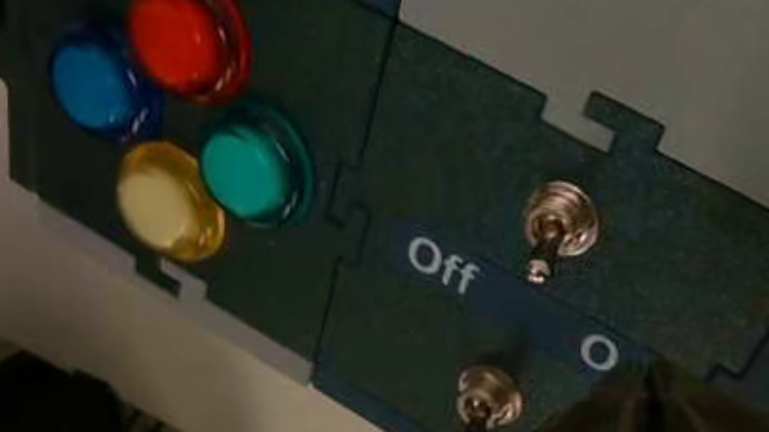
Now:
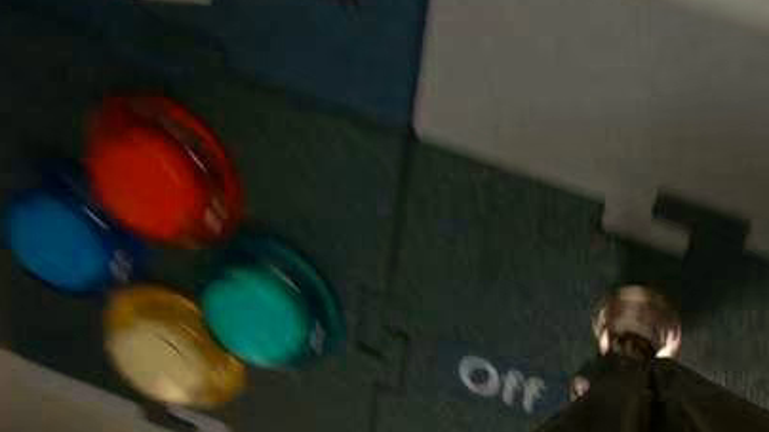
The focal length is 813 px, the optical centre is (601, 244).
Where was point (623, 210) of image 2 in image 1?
[560, 108]
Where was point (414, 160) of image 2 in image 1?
[394, 46]
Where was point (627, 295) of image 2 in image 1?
[555, 191]
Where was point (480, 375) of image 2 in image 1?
[426, 255]
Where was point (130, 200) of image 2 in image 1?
[157, 50]
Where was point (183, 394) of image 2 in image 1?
[173, 244]
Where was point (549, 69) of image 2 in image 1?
out of view
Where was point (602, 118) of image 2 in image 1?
[551, 21]
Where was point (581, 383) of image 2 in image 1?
[510, 270]
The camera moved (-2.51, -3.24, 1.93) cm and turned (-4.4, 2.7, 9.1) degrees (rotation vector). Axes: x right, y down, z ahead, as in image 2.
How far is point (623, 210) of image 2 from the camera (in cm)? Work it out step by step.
In image 1: (560, 108)
Lens distortion: small
Corrected for the turn = (560, 108) rotated by (4.4, -2.7, -9.1) degrees = (494, 54)
Shift in y = 54 - 210 = -156 px
Pixels from centre = 54 - 244 = -190 px
Depth = (focal length * move down - pixels from centre * move ahead) / shift = (813 * (-3.24) - (-190) * 1.93) / (-156) = (-2634.12 - (-366.7)) / (-156) = -2267.42 / (-156) = 14.5 cm
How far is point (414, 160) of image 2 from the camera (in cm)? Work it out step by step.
In image 1: (394, 46)
Lens distortion: small
Corrected for the turn = (394, 46) rotated by (4.4, -2.7, -9.1) degrees = (313, 15)
Shift in y = 15 - 160 = -145 px
Pixels from centre = 15 - 244 = -229 px
Depth = (focal length * move down - pixels from centre * move ahead) / shift = (813 * (-3.24) - (-229) * 1.93) / (-145) = (-2634.12 - (-441.97)) / (-145) = -2192.15 / (-145) = 15.1 cm
